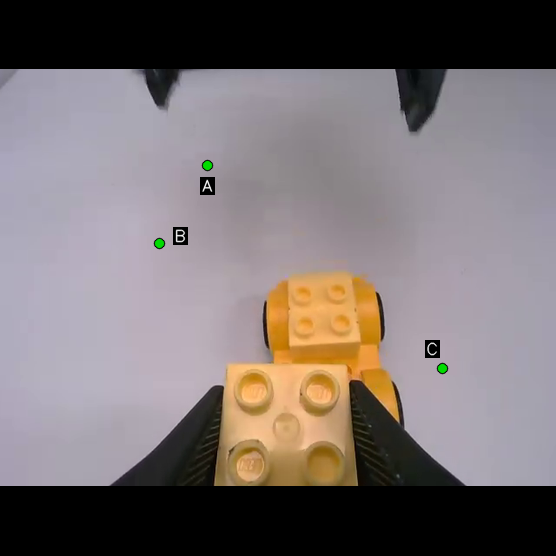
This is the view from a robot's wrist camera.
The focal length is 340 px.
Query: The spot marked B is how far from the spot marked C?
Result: 8.0 inches
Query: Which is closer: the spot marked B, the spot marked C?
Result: the spot marked C
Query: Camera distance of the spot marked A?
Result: 11.6 inches
